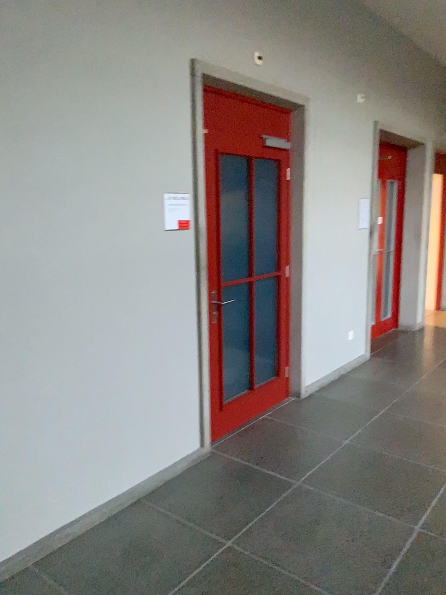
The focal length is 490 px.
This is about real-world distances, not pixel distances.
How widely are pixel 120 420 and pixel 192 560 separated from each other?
31.6 inches

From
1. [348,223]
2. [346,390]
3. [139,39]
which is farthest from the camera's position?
[348,223]

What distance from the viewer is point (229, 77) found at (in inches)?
127

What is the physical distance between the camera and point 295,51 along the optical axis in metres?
3.87

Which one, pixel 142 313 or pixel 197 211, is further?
pixel 197 211

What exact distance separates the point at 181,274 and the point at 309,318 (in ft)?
5.81

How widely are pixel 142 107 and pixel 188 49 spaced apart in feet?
1.80

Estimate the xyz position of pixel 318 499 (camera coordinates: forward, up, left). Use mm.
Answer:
(2787, -1178, -543)

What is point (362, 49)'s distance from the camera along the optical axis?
16.2 feet

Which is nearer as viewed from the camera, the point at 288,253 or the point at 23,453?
the point at 23,453

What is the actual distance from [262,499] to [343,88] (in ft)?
12.1

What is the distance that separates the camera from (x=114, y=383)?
265cm

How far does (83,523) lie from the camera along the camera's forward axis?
253cm

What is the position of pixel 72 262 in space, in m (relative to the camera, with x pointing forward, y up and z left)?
(2.38, 0.14, 0.72)

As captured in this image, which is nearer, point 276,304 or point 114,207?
point 114,207

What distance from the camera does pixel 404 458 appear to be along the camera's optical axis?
325cm

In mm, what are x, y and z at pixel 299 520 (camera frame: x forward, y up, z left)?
(2596, -1207, -408)

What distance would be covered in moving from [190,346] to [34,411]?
1.11 m

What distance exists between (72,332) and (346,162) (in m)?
3.40

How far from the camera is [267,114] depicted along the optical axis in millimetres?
3721

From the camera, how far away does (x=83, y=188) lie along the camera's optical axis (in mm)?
2396

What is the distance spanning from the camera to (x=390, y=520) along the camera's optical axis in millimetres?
2592

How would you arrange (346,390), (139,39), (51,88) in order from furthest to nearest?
(346,390), (139,39), (51,88)
